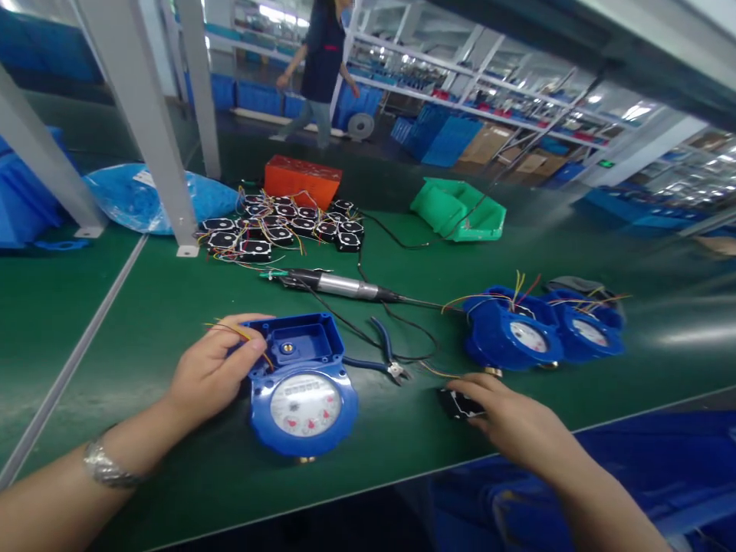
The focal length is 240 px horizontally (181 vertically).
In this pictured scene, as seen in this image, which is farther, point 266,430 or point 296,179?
point 296,179

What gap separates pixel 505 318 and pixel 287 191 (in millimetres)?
534

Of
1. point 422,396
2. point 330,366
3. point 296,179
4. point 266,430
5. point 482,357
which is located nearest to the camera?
point 266,430

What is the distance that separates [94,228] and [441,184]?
0.768 meters

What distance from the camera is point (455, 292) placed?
50.2cm

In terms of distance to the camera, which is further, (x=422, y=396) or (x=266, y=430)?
(x=422, y=396)

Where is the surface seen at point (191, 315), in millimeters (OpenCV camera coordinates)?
(-240, 71, 300)

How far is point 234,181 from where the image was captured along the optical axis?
4.302 m

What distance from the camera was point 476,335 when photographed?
0.379 meters

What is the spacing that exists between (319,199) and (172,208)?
0.319 metres

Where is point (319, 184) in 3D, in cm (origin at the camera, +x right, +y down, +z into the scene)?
(-11.2, -26.8, 52.5)

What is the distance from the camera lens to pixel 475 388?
0.949 ft

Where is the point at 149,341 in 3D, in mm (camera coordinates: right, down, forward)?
(-276, 110, 272)

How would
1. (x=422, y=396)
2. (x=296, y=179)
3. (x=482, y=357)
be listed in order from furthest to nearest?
(x=296, y=179) > (x=482, y=357) > (x=422, y=396)

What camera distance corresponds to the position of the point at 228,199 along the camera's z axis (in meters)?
0.448

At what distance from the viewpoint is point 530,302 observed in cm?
43.0

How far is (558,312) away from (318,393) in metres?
0.391

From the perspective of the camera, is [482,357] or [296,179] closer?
[482,357]

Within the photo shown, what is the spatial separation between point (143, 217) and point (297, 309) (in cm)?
31.7

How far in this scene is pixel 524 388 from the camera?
39.6 centimetres

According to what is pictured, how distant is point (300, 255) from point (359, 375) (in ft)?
0.933

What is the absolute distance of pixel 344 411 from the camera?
0.634 ft

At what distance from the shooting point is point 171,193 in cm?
28.2
